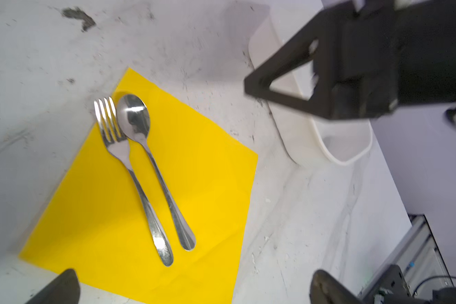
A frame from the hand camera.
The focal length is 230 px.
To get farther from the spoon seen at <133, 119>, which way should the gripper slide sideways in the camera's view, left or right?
right

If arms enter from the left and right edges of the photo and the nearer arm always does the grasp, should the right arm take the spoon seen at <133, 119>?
no

